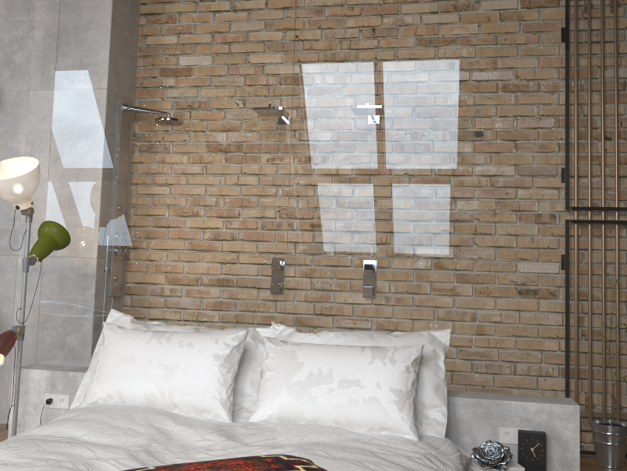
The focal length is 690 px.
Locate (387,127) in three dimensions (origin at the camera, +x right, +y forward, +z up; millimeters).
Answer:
(380, 3565, 560)

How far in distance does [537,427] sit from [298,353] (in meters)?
1.13

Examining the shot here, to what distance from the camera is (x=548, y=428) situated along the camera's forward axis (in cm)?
314

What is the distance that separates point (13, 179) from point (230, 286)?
3.92 ft

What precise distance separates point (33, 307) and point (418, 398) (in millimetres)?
2772

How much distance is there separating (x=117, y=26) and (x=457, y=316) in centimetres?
247

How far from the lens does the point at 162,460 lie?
8.01ft

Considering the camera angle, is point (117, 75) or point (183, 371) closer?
point (183, 371)

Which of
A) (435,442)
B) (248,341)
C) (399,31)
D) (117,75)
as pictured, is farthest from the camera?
(117,75)

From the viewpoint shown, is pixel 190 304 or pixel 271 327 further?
pixel 190 304

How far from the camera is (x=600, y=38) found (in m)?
4.34

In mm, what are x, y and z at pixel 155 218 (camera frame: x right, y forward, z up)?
(-867, 3765, 94)

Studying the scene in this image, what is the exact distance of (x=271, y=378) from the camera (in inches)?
118

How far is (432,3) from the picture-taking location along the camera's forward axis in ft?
11.7

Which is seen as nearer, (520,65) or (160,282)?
(520,65)

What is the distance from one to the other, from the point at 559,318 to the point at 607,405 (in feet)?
3.91

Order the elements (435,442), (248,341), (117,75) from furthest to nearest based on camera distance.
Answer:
1. (117,75)
2. (248,341)
3. (435,442)

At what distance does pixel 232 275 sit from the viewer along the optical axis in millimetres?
3664

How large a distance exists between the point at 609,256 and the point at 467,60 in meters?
1.62

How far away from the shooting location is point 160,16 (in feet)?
12.6

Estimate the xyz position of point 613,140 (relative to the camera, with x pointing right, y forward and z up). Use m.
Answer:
(1.86, 4.29, 0.59)

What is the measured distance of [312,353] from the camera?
3032 mm

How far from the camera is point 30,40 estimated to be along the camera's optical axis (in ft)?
15.4
